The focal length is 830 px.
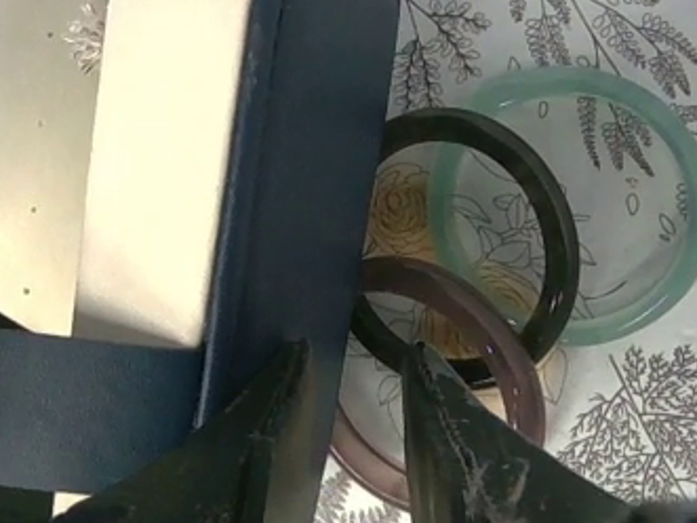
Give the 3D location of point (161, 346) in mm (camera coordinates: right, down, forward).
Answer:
(-25, 12, 113)

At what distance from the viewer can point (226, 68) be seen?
0.342 ft

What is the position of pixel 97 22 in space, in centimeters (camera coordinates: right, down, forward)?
(-6.9, -6.6, 22.7)

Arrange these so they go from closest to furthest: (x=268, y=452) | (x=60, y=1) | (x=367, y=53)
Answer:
(x=268, y=452), (x=367, y=53), (x=60, y=1)

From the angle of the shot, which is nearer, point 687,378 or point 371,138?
point 371,138

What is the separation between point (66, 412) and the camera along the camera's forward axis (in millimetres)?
109

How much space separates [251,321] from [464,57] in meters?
0.133

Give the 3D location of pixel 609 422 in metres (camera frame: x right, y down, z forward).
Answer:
(0.072, 0.044, 0.225)

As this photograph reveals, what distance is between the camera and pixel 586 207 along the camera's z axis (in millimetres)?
220

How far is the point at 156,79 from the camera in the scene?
106mm

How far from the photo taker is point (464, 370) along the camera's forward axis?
227mm

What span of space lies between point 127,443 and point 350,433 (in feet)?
0.473

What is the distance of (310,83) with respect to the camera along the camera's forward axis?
0.409 feet

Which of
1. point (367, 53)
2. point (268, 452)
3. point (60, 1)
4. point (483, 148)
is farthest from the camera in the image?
point (60, 1)

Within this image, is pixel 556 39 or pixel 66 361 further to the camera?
pixel 556 39

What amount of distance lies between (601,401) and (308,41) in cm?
14.8

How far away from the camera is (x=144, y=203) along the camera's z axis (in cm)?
10.9

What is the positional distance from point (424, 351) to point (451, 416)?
1.30 inches

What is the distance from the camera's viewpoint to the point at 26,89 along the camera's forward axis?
0.240 metres

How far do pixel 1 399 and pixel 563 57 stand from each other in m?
0.165

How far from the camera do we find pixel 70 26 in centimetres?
23.1

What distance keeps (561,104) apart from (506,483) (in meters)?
0.155
